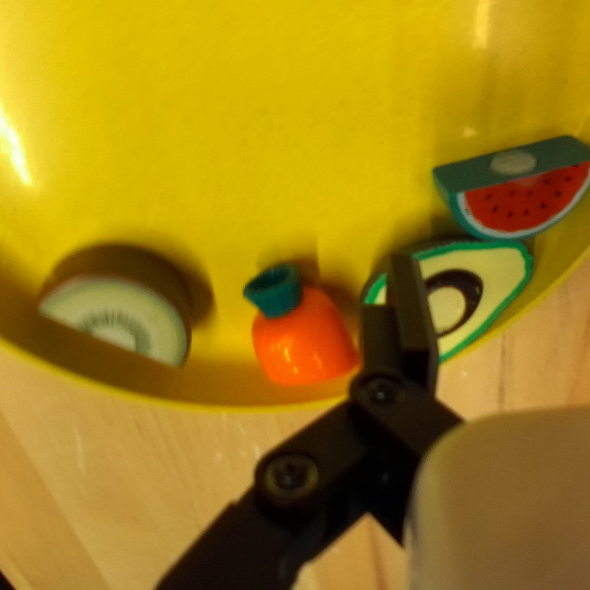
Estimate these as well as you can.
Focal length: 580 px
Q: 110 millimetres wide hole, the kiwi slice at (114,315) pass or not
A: Yes.
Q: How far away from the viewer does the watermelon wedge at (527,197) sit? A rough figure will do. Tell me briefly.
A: 193 millimetres from the camera.
